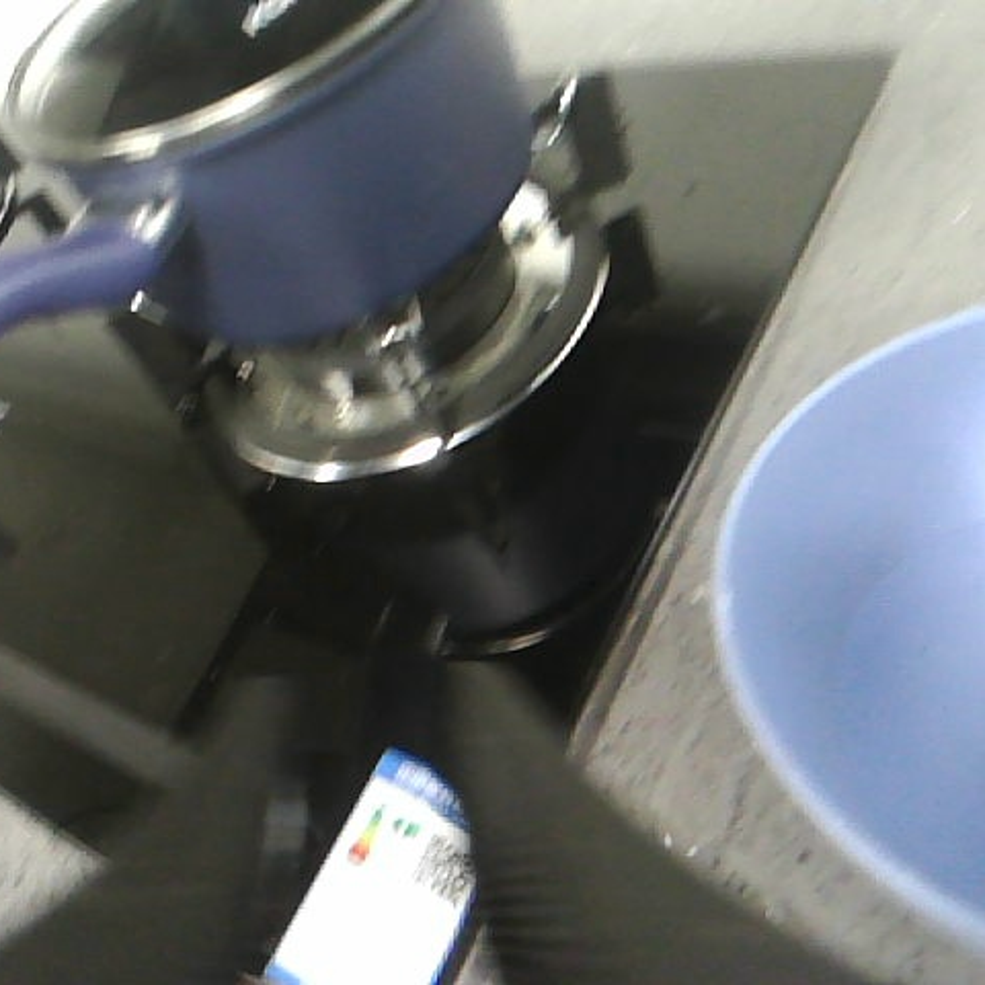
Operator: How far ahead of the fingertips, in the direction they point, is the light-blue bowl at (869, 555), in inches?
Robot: Around 5.9 in forward.
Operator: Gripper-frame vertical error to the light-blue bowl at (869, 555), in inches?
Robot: Move 1.9 in down.
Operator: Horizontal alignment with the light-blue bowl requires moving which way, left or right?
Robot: right
